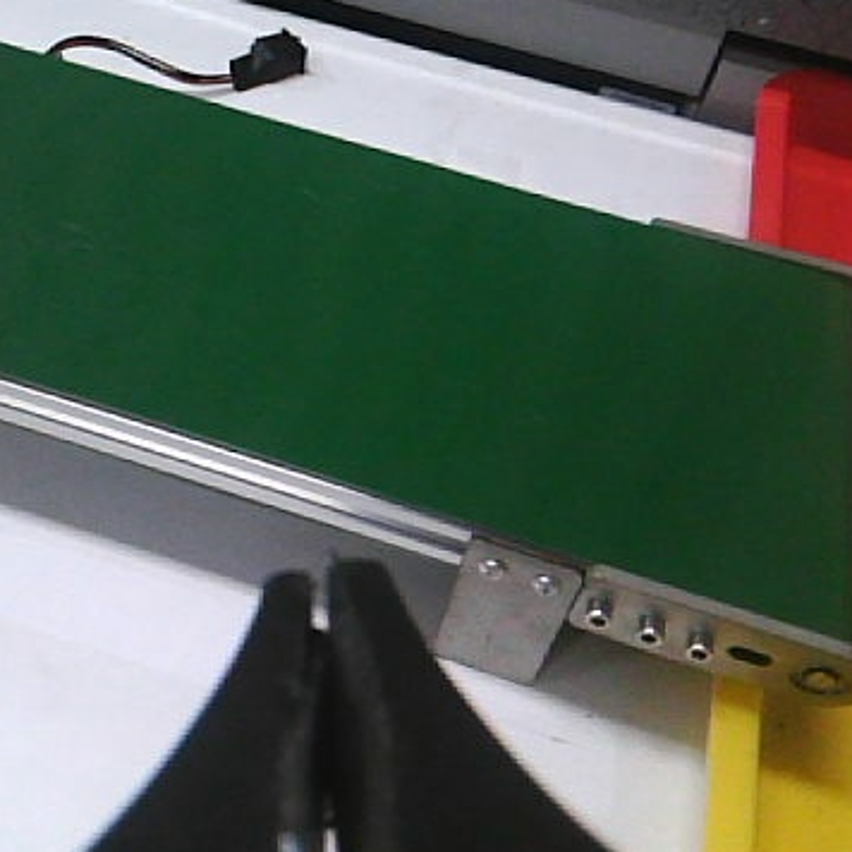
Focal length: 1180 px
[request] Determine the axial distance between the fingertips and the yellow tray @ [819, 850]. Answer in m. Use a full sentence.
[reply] Along where the gripper points, the separation between its tips and the yellow tray @ [819, 850] is 0.180 metres.
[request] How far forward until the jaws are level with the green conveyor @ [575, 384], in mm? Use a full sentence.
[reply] The along-axis distance from the fingertips to the green conveyor @ [575, 384] works out to 248 millimetres.
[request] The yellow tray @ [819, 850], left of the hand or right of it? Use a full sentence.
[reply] From the hand's current position, the yellow tray @ [819, 850] is to the right.
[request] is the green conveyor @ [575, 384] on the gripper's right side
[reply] Yes.
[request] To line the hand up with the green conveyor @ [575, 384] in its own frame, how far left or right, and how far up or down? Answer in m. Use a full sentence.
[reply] It's 0.078 metres right and 0.074 metres down in the gripper's frame.
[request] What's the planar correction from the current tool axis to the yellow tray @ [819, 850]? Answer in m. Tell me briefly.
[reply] It's 0.145 metres right and 0.195 metres down.
